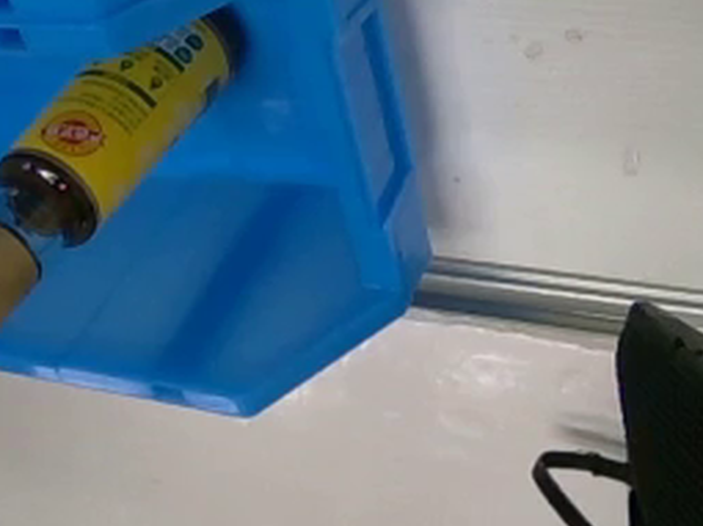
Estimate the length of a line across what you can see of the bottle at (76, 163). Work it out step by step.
Real size ≈ 3.6 cm
Edge pixels: (33, 125), (119, 202)
Apparent size = √((119 - 33)² + (202 - 125)²) = 115 px
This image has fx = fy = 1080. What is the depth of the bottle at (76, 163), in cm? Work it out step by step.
Distance from the camera = focal length · real size / apparent size = 1080 · 3.6 / 115 = 33.8 cm
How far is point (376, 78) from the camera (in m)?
0.358
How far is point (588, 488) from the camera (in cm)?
49.4
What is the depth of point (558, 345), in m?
0.440
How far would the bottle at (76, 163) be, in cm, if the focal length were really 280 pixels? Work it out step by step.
Distance from the camera = focal length · real size / apparent size = 280 · 3.6 / 115 = 8.8 cm
